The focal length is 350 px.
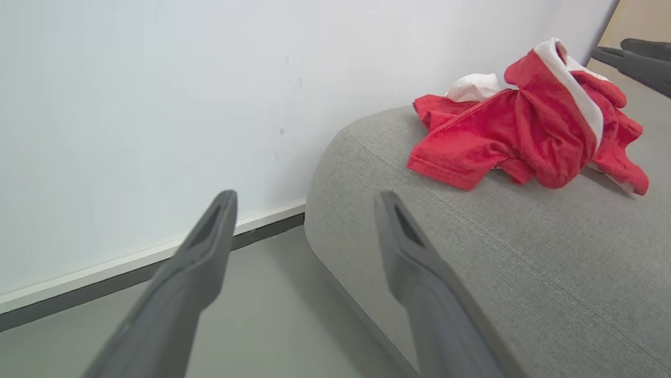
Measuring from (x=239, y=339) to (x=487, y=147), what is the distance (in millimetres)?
462

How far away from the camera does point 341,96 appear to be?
664 mm

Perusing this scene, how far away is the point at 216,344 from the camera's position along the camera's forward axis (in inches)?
20.81

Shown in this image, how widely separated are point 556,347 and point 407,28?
579mm

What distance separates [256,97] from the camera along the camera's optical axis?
547mm

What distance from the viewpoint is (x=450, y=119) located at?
444mm

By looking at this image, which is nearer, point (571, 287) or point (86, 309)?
point (571, 287)

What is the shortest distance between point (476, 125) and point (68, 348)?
0.650 metres

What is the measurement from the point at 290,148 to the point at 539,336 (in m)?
0.474

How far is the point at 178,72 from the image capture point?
448 millimetres

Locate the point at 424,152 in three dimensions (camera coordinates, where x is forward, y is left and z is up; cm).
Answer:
(41.8, -10.5, 4.4)

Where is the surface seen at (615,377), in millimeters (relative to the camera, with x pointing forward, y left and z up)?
(302, -240, -162)

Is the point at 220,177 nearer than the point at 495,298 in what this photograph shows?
No

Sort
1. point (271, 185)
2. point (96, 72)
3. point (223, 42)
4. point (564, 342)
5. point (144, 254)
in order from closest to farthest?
1. point (564, 342)
2. point (96, 72)
3. point (223, 42)
4. point (144, 254)
5. point (271, 185)

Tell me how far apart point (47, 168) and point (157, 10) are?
248 millimetres

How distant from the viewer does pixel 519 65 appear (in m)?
0.409

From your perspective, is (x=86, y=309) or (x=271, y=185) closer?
(x=86, y=309)

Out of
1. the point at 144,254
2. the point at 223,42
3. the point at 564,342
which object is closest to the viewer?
the point at 564,342

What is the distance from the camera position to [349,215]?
49.4 centimetres

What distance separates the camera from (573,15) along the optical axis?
1076 mm

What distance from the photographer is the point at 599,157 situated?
1.435ft

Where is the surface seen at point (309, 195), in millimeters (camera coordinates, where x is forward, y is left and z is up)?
(570, 42, -9)

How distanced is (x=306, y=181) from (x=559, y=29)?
945 mm
